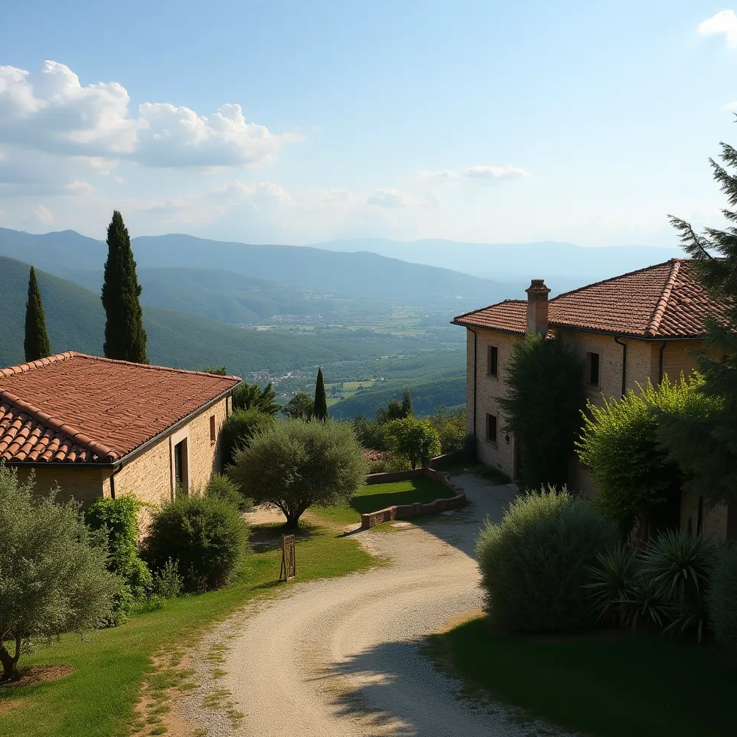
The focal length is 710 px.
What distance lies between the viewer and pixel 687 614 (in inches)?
398

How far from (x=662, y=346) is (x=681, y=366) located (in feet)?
2.87

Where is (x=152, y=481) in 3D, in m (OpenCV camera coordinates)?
(-5.16, 2.70, 16.87)

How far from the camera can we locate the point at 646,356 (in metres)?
19.6

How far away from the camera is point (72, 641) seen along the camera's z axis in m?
12.3

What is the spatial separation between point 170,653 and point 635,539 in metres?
11.1

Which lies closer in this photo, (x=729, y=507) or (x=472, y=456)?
(x=729, y=507)

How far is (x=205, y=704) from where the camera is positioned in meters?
8.84

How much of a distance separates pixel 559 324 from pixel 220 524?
13.6 meters

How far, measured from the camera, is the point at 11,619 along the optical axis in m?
8.92

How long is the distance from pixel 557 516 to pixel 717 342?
12.5 ft

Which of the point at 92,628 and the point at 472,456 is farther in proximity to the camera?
the point at 472,456

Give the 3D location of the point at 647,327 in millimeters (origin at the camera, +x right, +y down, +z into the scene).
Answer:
(7768, -1147, 19592)

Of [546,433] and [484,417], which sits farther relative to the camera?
[484,417]

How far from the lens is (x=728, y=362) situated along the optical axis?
11526 mm

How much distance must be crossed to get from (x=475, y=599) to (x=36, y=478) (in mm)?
9024

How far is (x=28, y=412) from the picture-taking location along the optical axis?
15462mm

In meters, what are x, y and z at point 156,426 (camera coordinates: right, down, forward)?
(-5.06, 1.38, 16.85)

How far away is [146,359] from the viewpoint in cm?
3340

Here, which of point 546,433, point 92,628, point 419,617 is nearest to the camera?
point 92,628

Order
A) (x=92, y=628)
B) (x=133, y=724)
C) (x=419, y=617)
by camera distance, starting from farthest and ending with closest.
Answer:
1. (x=419, y=617)
2. (x=92, y=628)
3. (x=133, y=724)

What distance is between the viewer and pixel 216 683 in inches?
378

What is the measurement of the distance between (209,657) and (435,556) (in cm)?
909
